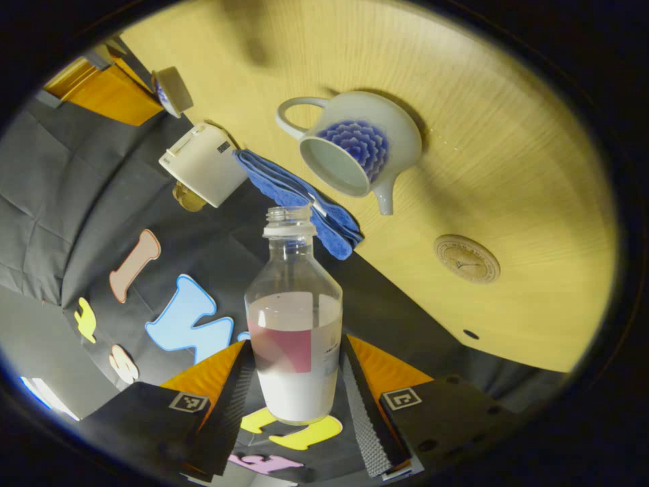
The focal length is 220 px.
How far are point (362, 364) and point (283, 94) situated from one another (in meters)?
0.289

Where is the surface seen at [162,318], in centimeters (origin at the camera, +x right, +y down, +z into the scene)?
(-45.7, 25.3, 45.9)

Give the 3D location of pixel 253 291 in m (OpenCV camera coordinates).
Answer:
(-0.040, 0.031, 0.115)

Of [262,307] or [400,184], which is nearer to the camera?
[262,307]

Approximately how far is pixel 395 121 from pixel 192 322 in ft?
2.059

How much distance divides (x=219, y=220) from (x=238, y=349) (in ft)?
1.590

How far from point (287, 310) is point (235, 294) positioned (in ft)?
1.474

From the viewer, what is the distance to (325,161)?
15.4 centimetres

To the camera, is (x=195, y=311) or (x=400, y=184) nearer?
(x=400, y=184)

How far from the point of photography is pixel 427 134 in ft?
0.444

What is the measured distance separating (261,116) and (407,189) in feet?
0.787

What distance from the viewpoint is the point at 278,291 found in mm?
110

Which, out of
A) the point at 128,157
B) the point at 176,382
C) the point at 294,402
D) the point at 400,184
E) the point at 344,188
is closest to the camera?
the point at 176,382

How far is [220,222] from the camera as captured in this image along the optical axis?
1.696 ft

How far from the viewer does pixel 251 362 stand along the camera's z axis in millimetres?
117

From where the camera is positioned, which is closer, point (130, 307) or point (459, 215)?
point (459, 215)

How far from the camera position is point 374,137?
11.5 centimetres

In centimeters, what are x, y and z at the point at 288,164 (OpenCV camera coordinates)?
(-6.3, -16.7, 37.1)

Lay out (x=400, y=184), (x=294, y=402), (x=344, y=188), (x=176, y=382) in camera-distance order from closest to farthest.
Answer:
(x=176, y=382), (x=294, y=402), (x=344, y=188), (x=400, y=184)

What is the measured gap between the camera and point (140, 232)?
1.572 ft

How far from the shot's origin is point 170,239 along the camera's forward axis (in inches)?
19.25

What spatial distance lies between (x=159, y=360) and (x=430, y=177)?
0.816 metres

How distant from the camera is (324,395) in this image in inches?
4.55
